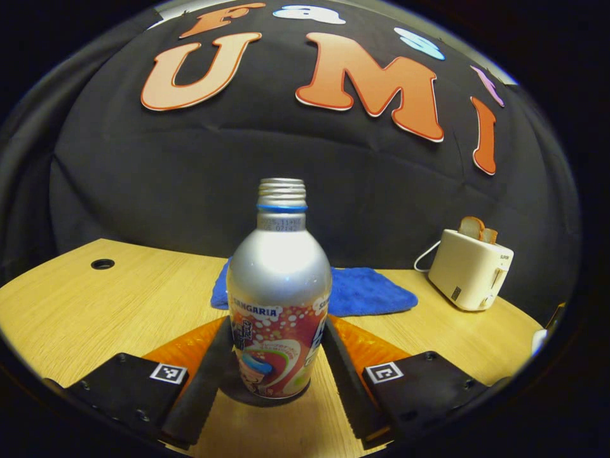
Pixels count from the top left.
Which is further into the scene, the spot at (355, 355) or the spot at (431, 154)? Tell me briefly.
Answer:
The spot at (431, 154), by depth.
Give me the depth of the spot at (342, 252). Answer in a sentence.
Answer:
That's 0.448 m.
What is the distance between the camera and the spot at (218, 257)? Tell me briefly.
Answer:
Looks like 0.405 m.
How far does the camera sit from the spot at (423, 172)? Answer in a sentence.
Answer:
I'd estimate 0.399 m.
